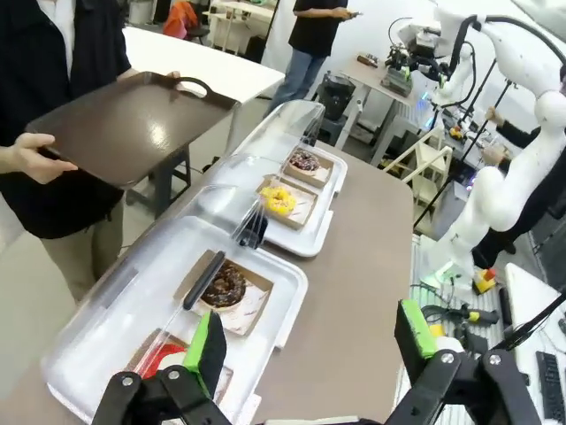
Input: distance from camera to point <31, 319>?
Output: 110.6 centimeters
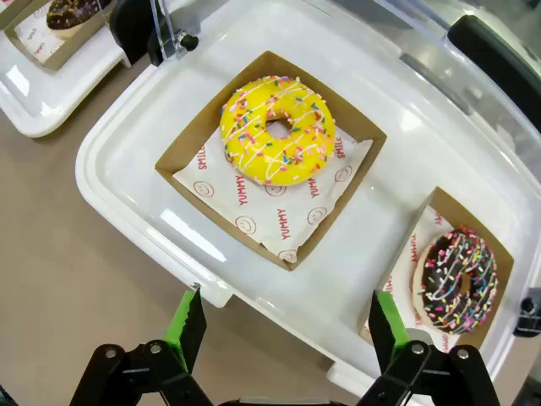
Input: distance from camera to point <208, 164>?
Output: 24.6 centimeters
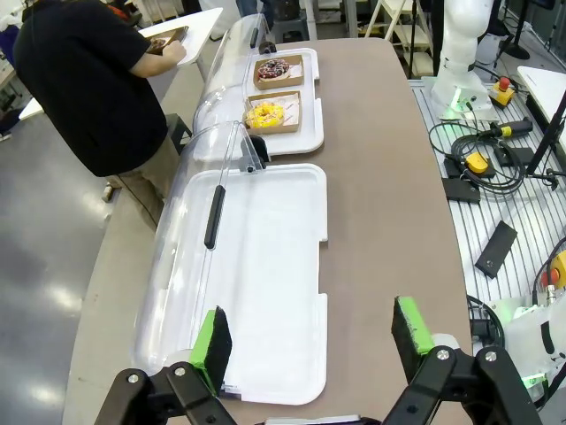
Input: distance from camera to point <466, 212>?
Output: 72.1 centimeters
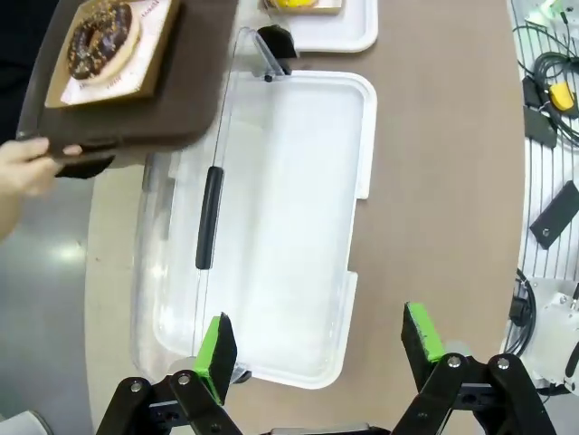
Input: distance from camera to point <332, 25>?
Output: 45.0 centimeters
